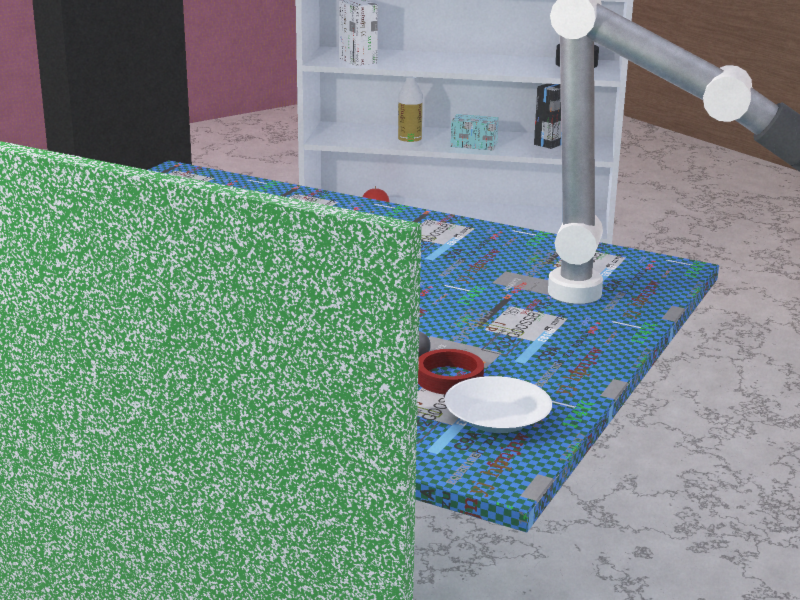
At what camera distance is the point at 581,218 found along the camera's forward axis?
6.577 feet

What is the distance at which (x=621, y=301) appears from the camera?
6.767ft

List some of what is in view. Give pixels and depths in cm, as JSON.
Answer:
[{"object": "plate", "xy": [498, 403], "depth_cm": 173.7}]

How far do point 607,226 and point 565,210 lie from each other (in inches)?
60.47

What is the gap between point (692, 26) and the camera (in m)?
5.058

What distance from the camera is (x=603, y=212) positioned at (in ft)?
12.110

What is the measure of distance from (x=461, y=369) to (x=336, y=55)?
188.6 centimetres

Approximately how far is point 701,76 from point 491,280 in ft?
1.615

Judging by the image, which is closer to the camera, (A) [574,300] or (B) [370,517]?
(B) [370,517]

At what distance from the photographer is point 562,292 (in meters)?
2.044

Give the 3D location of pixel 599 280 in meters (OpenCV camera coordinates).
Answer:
(0.318, -0.031, 2.053)

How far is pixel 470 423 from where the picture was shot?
1660 millimetres

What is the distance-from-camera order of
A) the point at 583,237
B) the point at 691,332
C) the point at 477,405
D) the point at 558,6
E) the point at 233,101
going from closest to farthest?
1. the point at 477,405
2. the point at 558,6
3. the point at 583,237
4. the point at 691,332
5. the point at 233,101

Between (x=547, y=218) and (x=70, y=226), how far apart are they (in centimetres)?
254.8

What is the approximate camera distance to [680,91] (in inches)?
204.16

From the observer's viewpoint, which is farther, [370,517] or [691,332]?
[691,332]

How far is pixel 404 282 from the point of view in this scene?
1050 mm

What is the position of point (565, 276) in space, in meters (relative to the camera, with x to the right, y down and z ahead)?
(0.264, -0.038, 2.054)
